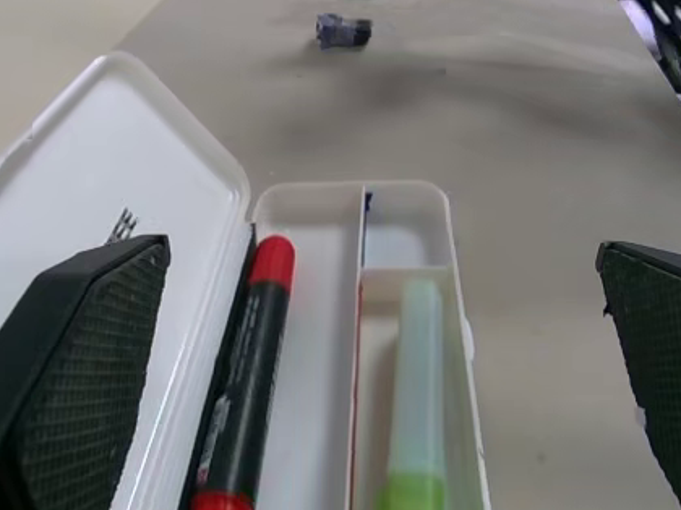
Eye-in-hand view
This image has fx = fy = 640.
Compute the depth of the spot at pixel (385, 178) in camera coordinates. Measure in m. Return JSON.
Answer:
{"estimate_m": 0.314}
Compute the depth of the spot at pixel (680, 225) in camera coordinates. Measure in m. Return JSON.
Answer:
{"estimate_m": 0.272}
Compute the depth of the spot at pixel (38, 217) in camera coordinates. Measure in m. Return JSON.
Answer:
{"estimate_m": 0.167}
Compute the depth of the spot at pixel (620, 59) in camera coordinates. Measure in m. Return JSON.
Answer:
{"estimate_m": 0.401}
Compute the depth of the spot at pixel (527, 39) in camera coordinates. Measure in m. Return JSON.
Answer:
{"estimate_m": 0.430}
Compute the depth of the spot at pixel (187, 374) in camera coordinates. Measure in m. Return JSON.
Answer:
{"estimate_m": 0.204}
